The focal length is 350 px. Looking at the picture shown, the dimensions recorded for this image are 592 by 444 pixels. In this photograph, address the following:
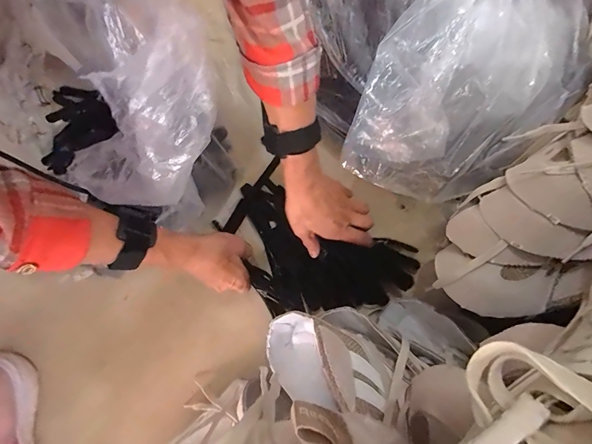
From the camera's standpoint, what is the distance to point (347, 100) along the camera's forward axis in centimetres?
43.0

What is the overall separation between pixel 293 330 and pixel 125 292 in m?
0.240

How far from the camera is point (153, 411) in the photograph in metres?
0.441

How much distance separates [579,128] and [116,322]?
570 mm

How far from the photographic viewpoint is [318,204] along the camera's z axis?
0.407 meters

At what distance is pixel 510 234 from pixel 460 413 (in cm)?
17.3

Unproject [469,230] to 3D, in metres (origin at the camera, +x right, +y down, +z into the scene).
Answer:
(0.170, 0.009, 0.342)

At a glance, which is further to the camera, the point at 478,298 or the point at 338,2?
the point at 338,2

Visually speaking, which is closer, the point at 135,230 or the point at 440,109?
the point at 135,230

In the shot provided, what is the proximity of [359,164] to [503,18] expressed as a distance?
0.222 metres

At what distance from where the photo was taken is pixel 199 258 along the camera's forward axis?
370 millimetres

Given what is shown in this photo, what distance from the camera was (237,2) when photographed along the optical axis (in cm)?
25.9

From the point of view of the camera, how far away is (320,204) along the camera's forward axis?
409 mm

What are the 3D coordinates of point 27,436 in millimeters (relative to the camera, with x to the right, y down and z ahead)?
(-328, 261, 424)

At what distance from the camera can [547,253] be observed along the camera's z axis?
0.301 metres

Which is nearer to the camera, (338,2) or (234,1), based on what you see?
(234,1)

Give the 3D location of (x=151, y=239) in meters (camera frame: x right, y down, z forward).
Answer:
(-0.138, 0.017, 0.331)

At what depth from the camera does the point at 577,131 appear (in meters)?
0.320

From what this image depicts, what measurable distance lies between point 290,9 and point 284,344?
1.094 ft

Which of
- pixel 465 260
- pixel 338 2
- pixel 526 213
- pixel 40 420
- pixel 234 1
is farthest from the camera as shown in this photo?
pixel 40 420

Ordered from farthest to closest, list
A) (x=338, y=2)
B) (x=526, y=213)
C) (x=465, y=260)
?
(x=338, y=2) → (x=465, y=260) → (x=526, y=213)

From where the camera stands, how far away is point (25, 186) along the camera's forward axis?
0.272 m

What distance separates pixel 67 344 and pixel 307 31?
48.3 centimetres
